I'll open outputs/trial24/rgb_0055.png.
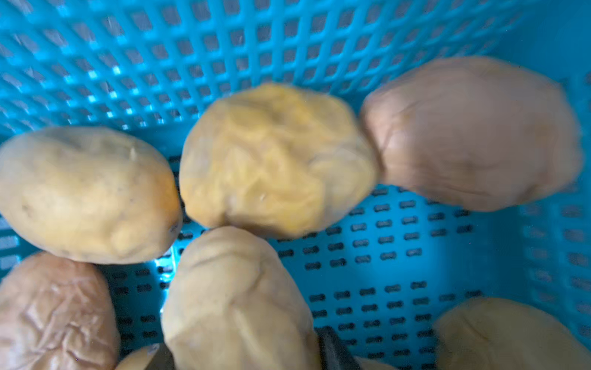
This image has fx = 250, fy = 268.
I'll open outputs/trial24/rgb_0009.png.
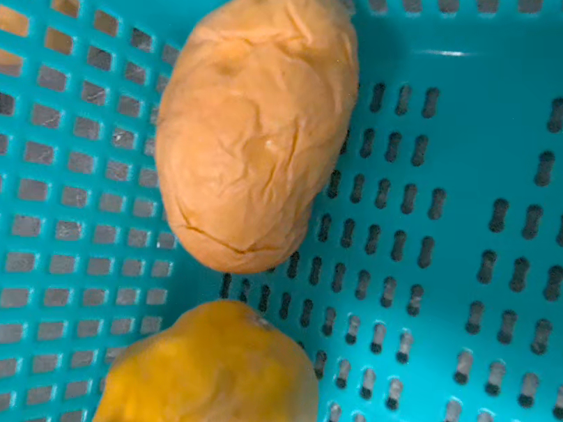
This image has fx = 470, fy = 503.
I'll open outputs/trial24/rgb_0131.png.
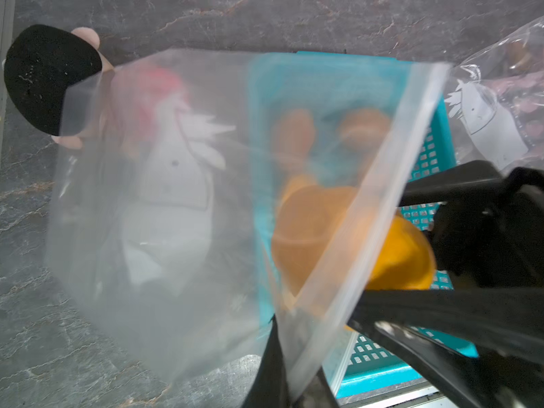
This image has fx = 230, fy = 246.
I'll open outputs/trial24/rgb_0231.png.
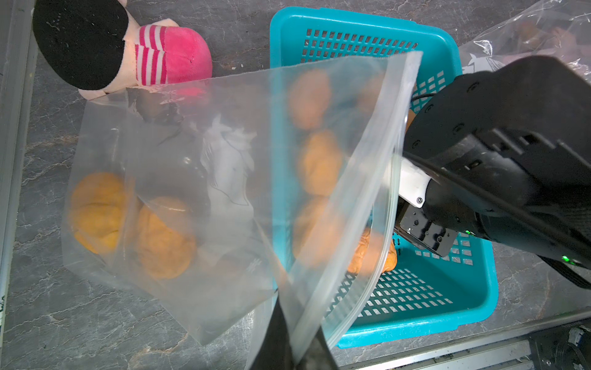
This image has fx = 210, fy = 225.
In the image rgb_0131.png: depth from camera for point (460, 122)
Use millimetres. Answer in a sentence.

It's roughly 371 millimeters from the lens.

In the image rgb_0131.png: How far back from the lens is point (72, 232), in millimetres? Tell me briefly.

Looks like 320 millimeters.

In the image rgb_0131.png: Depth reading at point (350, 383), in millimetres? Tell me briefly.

230 millimeters, roughly.

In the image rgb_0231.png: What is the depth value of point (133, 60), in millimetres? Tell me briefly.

259 millimeters or so.

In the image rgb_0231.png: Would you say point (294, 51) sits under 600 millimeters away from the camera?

yes

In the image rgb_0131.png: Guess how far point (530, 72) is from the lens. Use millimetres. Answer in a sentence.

It's roughly 344 millimeters from the lens.

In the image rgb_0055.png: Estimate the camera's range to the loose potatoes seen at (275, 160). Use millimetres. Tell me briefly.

93 millimeters from the camera.

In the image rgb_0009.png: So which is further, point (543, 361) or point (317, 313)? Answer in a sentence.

Point (317, 313) is further away.

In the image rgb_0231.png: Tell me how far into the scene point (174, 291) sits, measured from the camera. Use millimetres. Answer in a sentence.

It's about 276 millimeters away.

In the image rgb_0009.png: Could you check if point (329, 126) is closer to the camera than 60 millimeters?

no

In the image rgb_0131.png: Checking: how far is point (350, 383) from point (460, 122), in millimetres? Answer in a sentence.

It comes to 420 millimeters.

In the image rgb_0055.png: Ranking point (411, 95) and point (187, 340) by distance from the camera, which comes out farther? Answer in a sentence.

The farther one is point (411, 95).

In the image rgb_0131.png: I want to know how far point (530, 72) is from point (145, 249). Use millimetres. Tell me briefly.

About 660 millimeters, straight-line.

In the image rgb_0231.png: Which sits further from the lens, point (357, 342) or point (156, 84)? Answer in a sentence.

Point (156, 84) is more distant.

